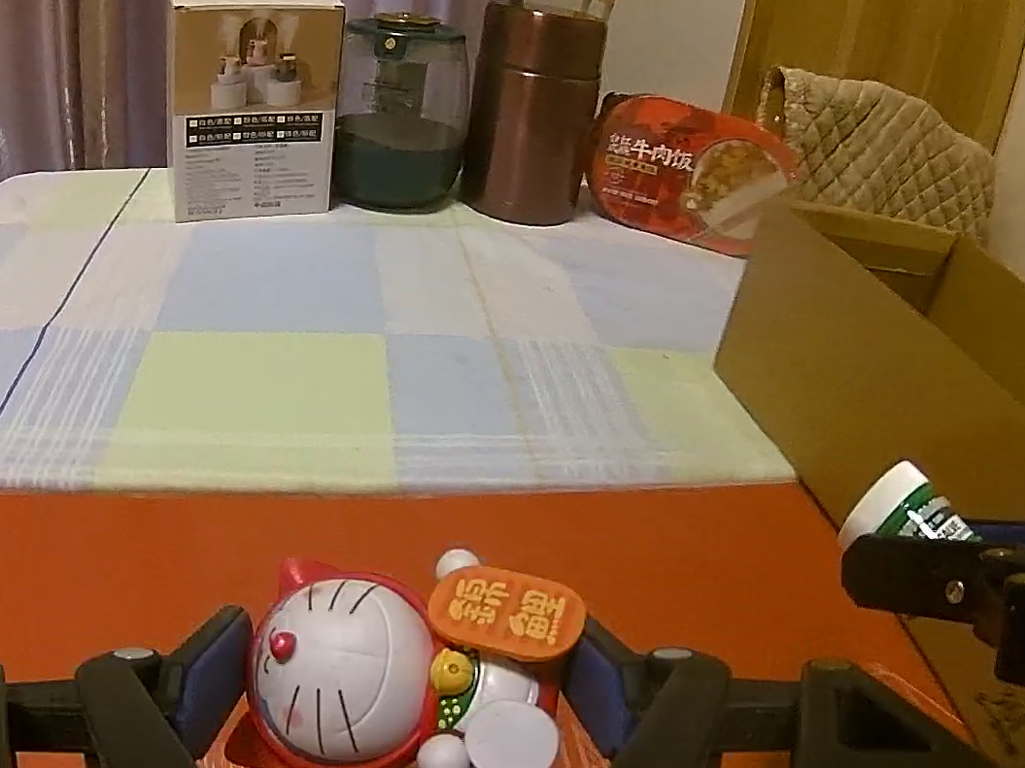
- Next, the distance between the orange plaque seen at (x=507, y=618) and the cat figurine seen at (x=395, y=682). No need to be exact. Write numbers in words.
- two centimetres
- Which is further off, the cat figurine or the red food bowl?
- the red food bowl
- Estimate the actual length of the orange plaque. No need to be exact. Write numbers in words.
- three centimetres
